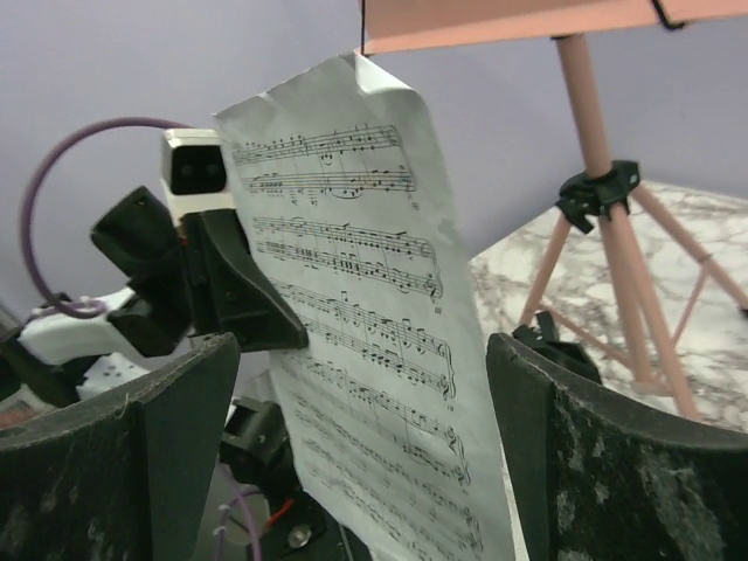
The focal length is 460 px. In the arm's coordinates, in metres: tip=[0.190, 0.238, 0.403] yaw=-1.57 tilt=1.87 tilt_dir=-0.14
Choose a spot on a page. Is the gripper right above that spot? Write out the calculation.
Page: at (339, 180)
Spot straight below the gripper: (466, 518)
Offset right in the picture ≈ 0.002 m
Offset up in the picture ≈ 0.079 m
Picture right, in the arm's axes = (cos(yaw), sin(yaw)) = (cos(-1.57), sin(-1.57)) = (0.001, -1.000)
Picture up, in the arm's axes = (-sin(yaw), cos(yaw)) = (1.000, 0.001)
Move = offset right × picture right + offset up × picture up = 0.002 × (0.001, -1.000) + 0.079 × (1.000, 0.001) = (0.079, -0.002) m
Goal = tip + move = (0.190, 0.238) + (0.079, -0.002) = (0.269, 0.236) m
Distance to move = √(0.079² + (-0.002)²) = 0.079 m
Lined up (within 0.02 m)? 0.079 ≥ 0.02, so no
